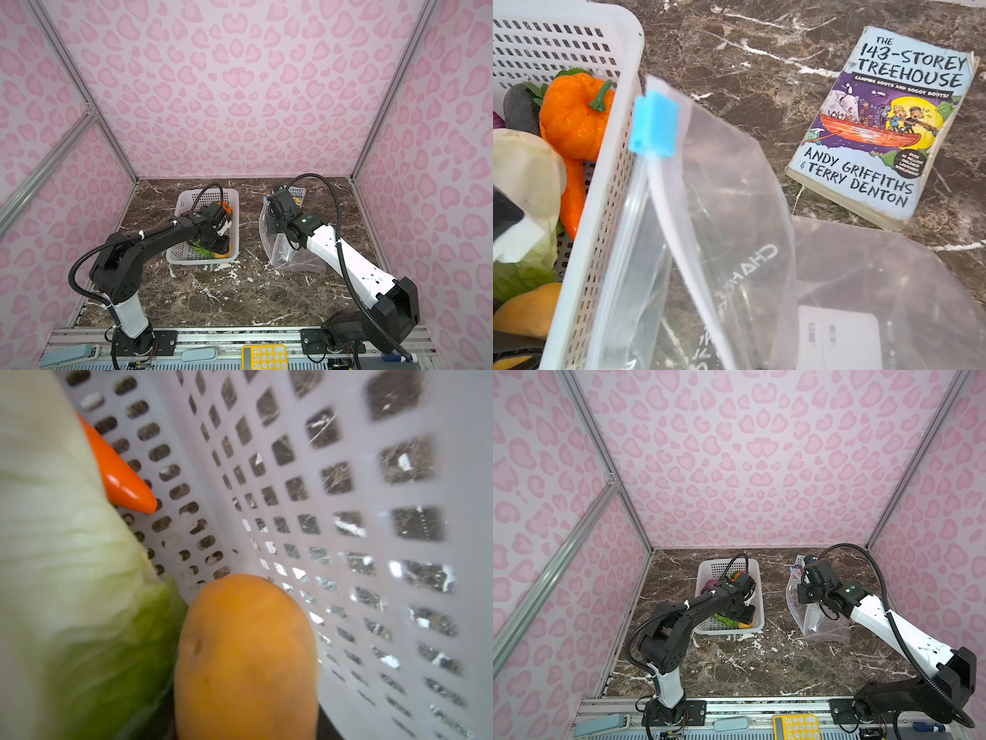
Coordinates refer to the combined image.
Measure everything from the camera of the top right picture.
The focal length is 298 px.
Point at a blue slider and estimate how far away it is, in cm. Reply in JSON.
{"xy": [652, 129], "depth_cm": 7.8}
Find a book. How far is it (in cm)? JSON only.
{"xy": [883, 129], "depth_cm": 31.3}
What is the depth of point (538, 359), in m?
0.238
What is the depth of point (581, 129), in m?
0.274
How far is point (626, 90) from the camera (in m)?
0.242
